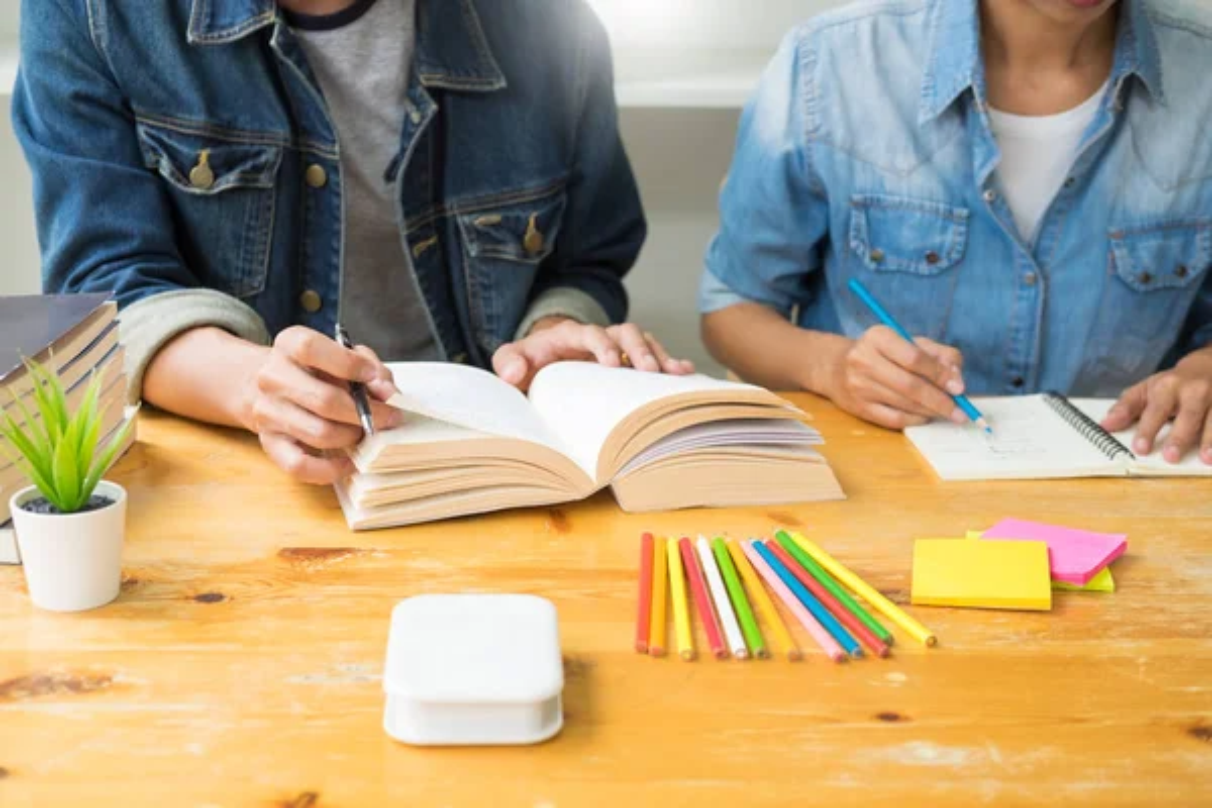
Q: Could you estimate how far the open book at (580,447) is from the camera?
[a] 9 feet
[b] 4 feet
[c] 18 feet
A: b
Q: I need the actual distance from the white plastic container at (473,671) to the point at (1192,239), not the on-screen one.
[a] 5 feet
[b] 2 feet
[c] 10 feet
[d] 3 feet
A: d
Q: What's the front-to-back distance from the white plastic container at (473,671) to the point at (330,89), relative to the camera?
[a] 19 feet
[b] 9 feet
[c] 4 feet
[d] 2 feet
A: d
Q: distance from camera to the point at (924,13)?
[a] 35 feet
[b] 10 feet
[c] 19 feet
[d] 6 feet
A: d
Q: Depth estimate for the point at (1192,239), please.
[a] 11 feet
[b] 6 feet
A: b
Q: Depth reading at the point at (491,57)?
[a] 6 feet
[b] 3 feet
A: a
Q: Calculate the distance from the point at (924,13) to the point at (491,57).
A: 1 foot
